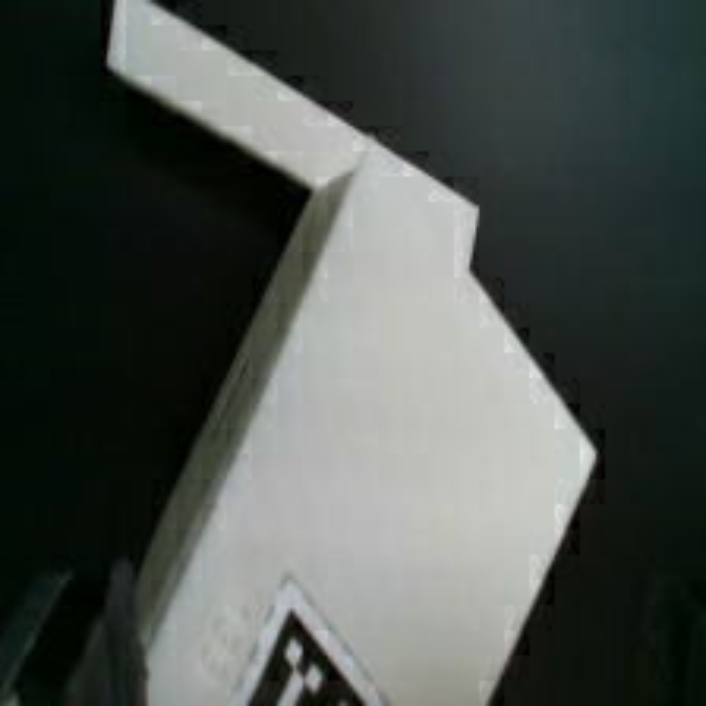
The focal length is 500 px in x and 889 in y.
The depth of the spot at (203, 146) is 247 millimeters.
In the real scene, the spot at (408, 565) and the spot at (360, 99) are separated by 181 millimeters, point to point.
The camera's distance to the spot at (638, 587) comes out to 293 millimeters.
As for the spot at (278, 559) and the spot at (360, 99), the farther away is the spot at (360, 99).
In the real scene, the spot at (278, 559) and the spot at (247, 313) are separated by 168 millimeters, point to point.
Relative to the camera, the spot at (247, 313) sits at a depth of 256 millimeters.
The depth of the spot at (45, 234) is 238 millimeters.
From the viewpoint of this photo, the spot at (408, 565) is 100 millimeters away.
